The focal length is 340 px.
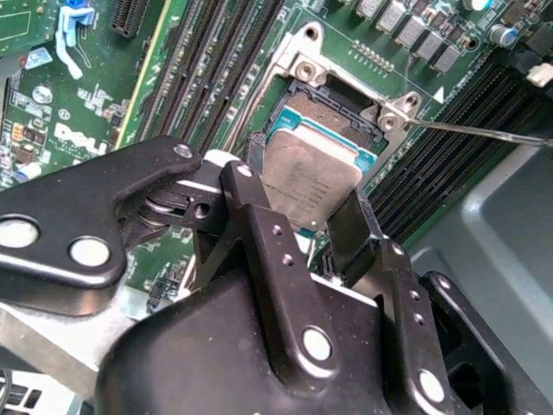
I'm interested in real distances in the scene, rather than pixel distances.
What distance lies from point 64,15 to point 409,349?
15.5cm

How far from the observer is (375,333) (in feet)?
0.270

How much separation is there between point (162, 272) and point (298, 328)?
18.1 centimetres

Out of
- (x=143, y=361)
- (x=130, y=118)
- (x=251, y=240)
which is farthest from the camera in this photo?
(x=130, y=118)

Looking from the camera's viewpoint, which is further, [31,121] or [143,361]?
[31,121]

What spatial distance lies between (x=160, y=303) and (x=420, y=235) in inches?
6.82

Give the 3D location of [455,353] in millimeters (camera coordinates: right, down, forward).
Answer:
(53, 44, 100)

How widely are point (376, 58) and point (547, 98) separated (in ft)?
0.271

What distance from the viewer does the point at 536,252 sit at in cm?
14.9

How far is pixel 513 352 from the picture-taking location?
137mm

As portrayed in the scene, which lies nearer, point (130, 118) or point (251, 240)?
point (251, 240)

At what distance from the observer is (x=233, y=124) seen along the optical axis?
0.163 metres

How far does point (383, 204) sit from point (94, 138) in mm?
154

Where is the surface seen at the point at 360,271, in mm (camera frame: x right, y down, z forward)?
(30, 23, 121)

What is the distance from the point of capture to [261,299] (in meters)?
0.069

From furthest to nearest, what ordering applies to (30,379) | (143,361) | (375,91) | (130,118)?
1. (30,379)
2. (375,91)
3. (130,118)
4. (143,361)

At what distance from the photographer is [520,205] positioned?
0.542 feet

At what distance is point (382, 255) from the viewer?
11.4 centimetres

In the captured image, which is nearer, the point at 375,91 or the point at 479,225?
the point at 375,91

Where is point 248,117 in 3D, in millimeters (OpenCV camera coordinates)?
(-13, -42, 162)

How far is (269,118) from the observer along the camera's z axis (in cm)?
16.0

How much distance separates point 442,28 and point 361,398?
0.144m

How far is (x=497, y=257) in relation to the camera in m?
0.162
